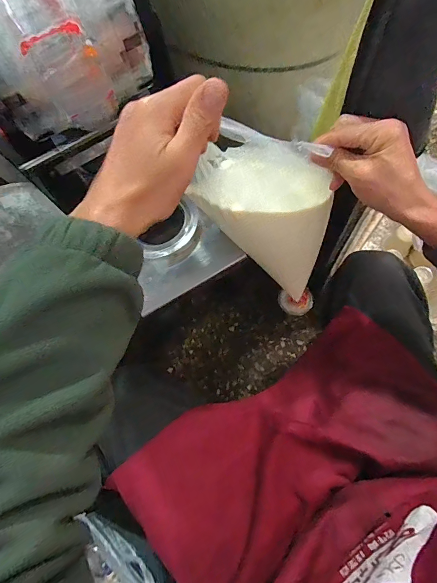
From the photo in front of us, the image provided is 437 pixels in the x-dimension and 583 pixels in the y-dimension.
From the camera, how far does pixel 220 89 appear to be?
0.223 metres

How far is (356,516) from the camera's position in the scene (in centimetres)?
38.7

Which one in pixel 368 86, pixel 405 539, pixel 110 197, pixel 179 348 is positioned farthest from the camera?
pixel 179 348

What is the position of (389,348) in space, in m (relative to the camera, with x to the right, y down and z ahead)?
(0.264, 0.087, 0.500)

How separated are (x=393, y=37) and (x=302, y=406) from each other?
0.482 m

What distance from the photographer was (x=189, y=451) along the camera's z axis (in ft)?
1.509

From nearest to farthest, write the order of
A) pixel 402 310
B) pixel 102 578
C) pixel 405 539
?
pixel 405 539
pixel 402 310
pixel 102 578

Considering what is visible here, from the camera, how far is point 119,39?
26.3cm

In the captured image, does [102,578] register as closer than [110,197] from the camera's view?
No

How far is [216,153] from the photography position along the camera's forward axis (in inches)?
16.88

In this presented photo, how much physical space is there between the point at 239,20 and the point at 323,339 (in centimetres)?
52.1

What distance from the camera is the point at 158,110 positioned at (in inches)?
9.50

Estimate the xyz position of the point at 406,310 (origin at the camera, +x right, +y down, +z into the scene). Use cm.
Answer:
(31.0, 3.0, 52.8)

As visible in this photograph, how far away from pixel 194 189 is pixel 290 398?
35.5 centimetres

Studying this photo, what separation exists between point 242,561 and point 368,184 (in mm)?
477

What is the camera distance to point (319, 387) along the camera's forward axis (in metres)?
0.529

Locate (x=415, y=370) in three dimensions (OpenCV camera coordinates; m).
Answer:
(0.298, 0.118, 0.487)

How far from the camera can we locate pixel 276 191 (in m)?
0.394

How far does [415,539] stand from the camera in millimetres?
281

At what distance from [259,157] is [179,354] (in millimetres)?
744

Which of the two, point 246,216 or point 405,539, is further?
point 246,216

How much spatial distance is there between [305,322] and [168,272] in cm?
59.8

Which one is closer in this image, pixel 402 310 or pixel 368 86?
pixel 368 86
